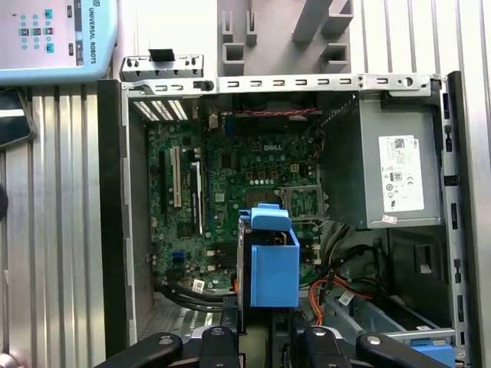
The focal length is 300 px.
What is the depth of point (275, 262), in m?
0.126
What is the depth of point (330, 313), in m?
0.400
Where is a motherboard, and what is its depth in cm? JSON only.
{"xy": [234, 174], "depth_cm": 44.3}
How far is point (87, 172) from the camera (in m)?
0.448
